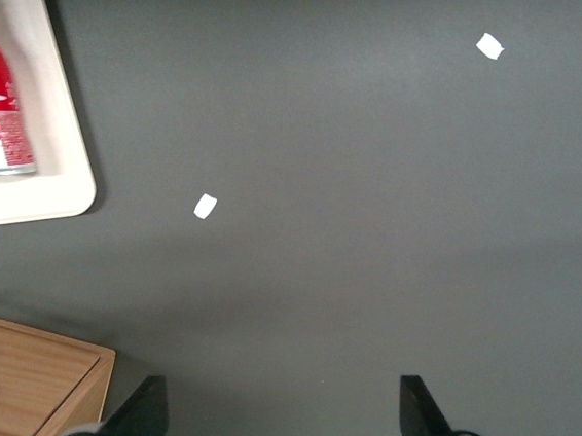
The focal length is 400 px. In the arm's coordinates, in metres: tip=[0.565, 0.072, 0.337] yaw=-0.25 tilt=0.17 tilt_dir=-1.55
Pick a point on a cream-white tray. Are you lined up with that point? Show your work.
Cream-white tray: pixel (60, 190)
Spot straight below the gripper: (283, 210)
Gap right in the image ≈ -0.264 m
Gap up in the image ≈ 0.033 m
Image right, in the arm's axes = (cos(yaw), sin(yaw)) = (cos(-0.25), sin(-0.25)) = (0.969, -0.247)
Image up, in the arm's axes = (-sin(yaw), cos(yaw)) = (0.247, 0.969)
Move = gap right · image right + gap up · image up = -0.264 · (0.969, -0.247) + 0.033 · (0.247, 0.969) = (-0.248, 0.097) m
Target = tip + move = (0.565, 0.072) + (-0.248, 0.097) = (0.317, 0.169) m
Distance to move = √((-0.248)² + 0.097²) = 0.266 m
Lined up (within 0.02 m)? 0.266 ≥ 0.02, so no
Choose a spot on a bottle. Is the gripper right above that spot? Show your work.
Bottle: pixel (1, 149)
Spot straight below the gripper: (283, 210)
Gap right in the image ≈ -0.301 m
Gap up in the image ≈ 0.082 m
Image right, in the arm's axes = (cos(yaw), sin(yaw)) = (cos(-0.25), sin(-0.25)) = (0.969, -0.247)
Image up, in the arm's axes = (-sin(yaw), cos(yaw)) = (0.247, 0.969)
Move = gap right · image right + gap up · image up = -0.301 · (0.969, -0.247) + 0.082 · (0.247, 0.969) = (-0.271, 0.154) m
Target = tip + move = (0.565, 0.072) + (-0.271, 0.154) = (0.294, 0.226) m
Distance to move = √((-0.271)² + 0.154²) = 0.312 m
Lined up (within 0.02 m)? 0.312 ≥ 0.02, so no
